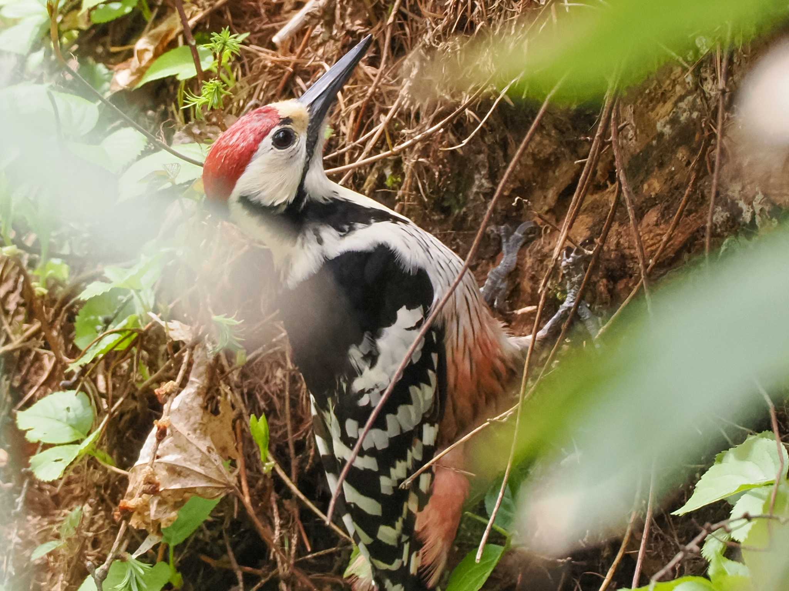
camera to the thin twig seen at (x=543, y=299) distance pls
In centimetres, please. 25.0
how far away is the thin twig seen at (x=543, y=299) from the dead brown leaf seen at (x=182, y=455)
In centimetres, please. 15.7
farther from camera: the point at (x=10, y=344) or the dead brown leaf seen at (x=182, y=455)? point at (x=10, y=344)
Tell me how far into the scene the point at (x=433, y=10) sits, measured from the camera. In centimetres, please. 34.8
What's the camera's distance to the point at (x=483, y=370)? In centimetres, please. 33.2
In this picture, how far from the camera is the point at (x=33, y=180)? In centimetres, please. 33.3
How distant is the point at (x=483, y=370) from the point at (x=10, y=344)? In centimetres, please. 22.3
Estimate, in the real 3D scene, the distance from the point at (x=33, y=180) to the point at (x=433, y=10). In centimetres, please. 15.5
